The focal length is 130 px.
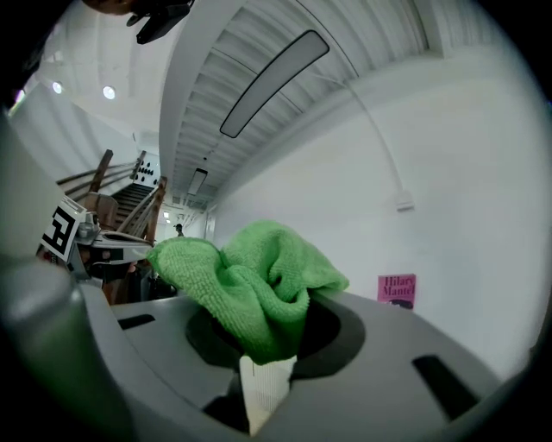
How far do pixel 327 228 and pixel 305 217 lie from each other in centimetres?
19.6

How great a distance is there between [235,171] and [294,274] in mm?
2622

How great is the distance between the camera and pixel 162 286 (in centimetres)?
160.1

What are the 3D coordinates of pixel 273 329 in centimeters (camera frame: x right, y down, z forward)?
(-0.2, 7.2, 6.9)

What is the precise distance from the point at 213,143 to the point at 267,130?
0.84 m

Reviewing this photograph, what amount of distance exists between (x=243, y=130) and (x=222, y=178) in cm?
136.7

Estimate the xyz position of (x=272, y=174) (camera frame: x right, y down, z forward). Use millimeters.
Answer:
(-47, -461, 1369)

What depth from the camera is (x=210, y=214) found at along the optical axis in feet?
9.93

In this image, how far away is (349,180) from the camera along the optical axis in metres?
0.74

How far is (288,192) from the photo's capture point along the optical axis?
1134mm

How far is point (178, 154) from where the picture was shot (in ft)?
5.82

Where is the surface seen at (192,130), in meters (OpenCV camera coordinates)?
(-1.140, -1.170, 1.388)

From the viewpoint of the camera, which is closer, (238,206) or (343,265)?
(343,265)

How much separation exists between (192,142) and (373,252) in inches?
95.17

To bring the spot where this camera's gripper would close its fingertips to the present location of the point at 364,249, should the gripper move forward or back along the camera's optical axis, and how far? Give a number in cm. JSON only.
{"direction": "forward", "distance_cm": 50.2}

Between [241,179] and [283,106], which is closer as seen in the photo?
[283,106]

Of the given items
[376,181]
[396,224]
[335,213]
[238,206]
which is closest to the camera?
[396,224]

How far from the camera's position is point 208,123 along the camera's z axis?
4.325ft

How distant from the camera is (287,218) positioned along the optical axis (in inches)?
42.51

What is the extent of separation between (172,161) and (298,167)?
6.512ft

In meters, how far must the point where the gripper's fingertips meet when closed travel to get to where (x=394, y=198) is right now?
0.76

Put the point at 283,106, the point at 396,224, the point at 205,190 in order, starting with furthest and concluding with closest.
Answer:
the point at 205,190 > the point at 283,106 > the point at 396,224

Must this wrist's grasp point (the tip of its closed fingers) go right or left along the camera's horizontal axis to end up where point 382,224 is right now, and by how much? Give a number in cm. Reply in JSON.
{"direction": "right", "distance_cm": 54.8}

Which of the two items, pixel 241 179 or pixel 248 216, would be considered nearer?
pixel 248 216

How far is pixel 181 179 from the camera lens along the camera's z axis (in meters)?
2.54

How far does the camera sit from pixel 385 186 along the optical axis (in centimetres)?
57.8

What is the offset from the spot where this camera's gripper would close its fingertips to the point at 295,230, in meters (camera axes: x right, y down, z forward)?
(0.146, 0.043, 0.889)
